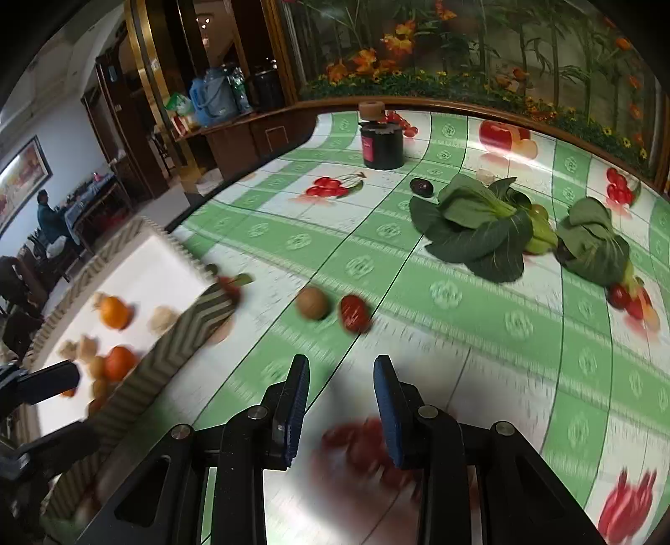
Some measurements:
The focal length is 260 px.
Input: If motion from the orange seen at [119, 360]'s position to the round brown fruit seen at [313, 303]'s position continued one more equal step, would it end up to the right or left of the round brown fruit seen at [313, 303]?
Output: Right
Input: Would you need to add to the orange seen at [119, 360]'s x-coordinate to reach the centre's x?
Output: Yes
